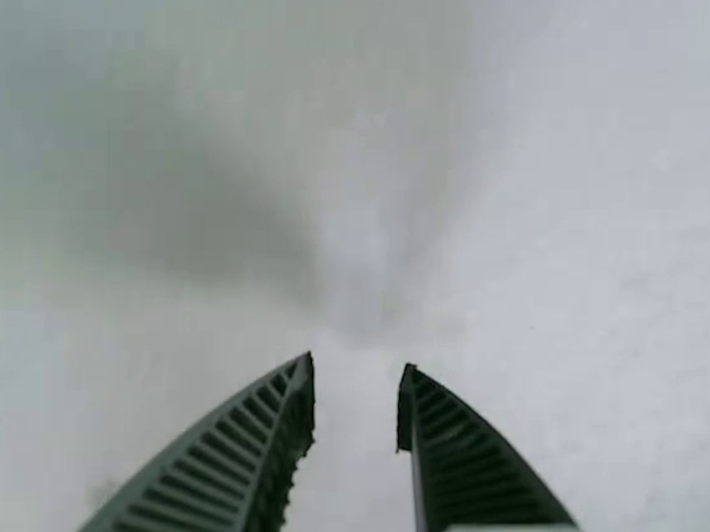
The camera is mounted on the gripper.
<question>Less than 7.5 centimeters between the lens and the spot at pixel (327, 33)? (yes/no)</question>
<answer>No</answer>
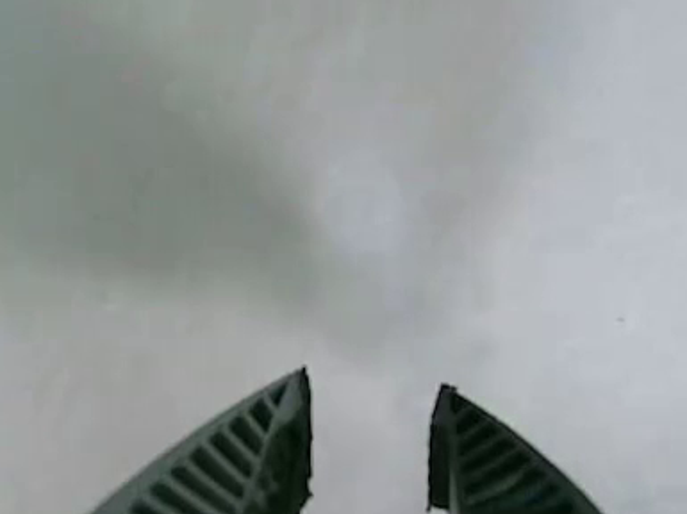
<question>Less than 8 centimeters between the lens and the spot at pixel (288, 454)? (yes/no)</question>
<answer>No</answer>
